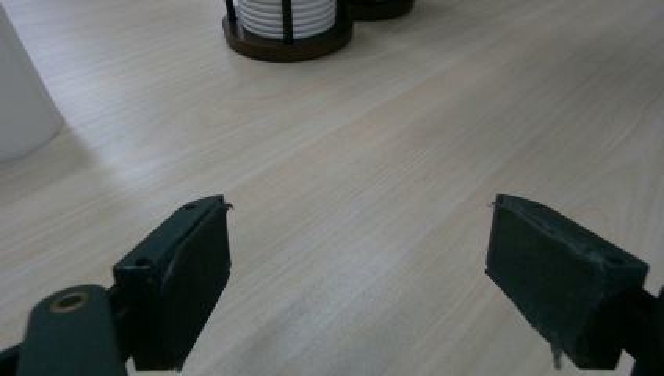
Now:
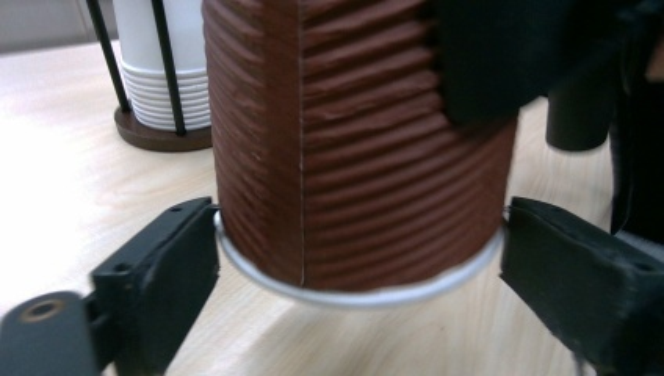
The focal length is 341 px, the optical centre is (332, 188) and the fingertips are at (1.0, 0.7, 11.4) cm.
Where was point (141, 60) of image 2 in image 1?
out of view
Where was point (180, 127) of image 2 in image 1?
[288, 36]
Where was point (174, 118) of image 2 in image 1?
[283, 25]
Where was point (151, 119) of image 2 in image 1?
[259, 26]
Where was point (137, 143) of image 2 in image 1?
[245, 52]
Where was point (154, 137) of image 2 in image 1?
[262, 44]
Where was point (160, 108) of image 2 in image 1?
[270, 14]
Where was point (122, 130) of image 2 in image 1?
[231, 39]
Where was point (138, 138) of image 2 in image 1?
[246, 46]
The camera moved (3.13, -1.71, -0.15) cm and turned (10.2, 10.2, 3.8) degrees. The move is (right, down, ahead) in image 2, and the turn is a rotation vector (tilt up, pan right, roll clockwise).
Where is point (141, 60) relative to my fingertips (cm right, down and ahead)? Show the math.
Same point in image 1: out of view, so can't triangulate
Depth ≈ 23.0 cm
Right of the camera = (x - centre x) · depth / focal length = (141 - 332) · 23.0 / 341 = -12.9 cm
Down from the camera = (y - centre y) · depth / focal length = (60 - 188) · 23.0 / 341 = -8.6 cm
Offset = (right, down, depth) - fingertips = (-12.9, -8.6, 23.0) - (1.0, 0.7, 11.4) = (-13.9, -9.3, 11.6) cm
Would the fingertips close on that exact spot? no
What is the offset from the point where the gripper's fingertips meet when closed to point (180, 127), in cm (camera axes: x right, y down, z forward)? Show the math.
Same point in image 1: (288, 36)
Lens distortion: small
Corrected for the turn = (288, 36) rotated by (-10.2, -10.2, -3.8) degrees = (221, 105)
Shift in x = 221 - 180 = 41 px
Pixels from centre = 221 - 332 = -111 px
Depth = (focal length · move right - pixels from centre · move ahead) / shift = (341 · 3.13 - (-111) · (-0.15)) / 41 = (1067.33 - 16.65) / 41 = 1050.68 / 41 = 25.6 cm
Right of the camera = (x - centre x) · depth / focal length = (180 - 332) · 25.6 / 341 = -11.4 cm
Down from the camera = (y - centre y) · depth / focal length = (127 - 188) · 25.6 / 341 = -4.6 cm
Offset = (right, down, depth) - fingertips = (-11.4, -4.6, 25.6) - (1.0, 0.7, 11.4) = (-12.4, -5.3, 14.2) cm
Would the fingertips close on that exact spot? no
